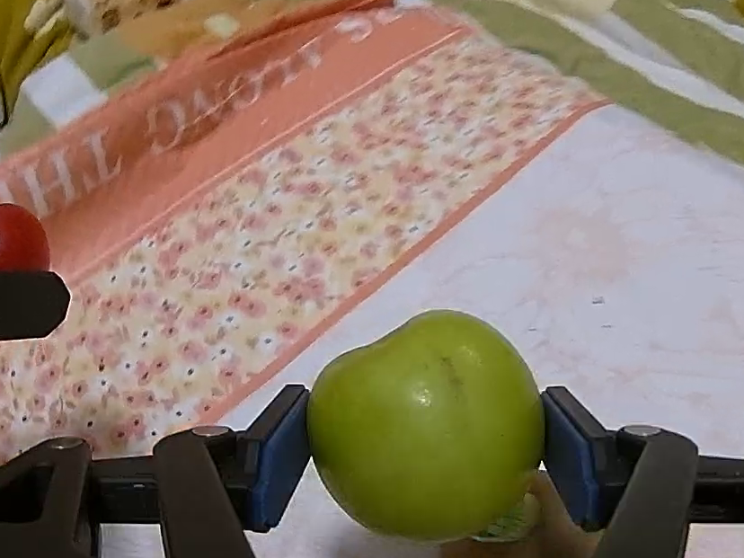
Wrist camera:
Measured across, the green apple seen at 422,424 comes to 5 cm.
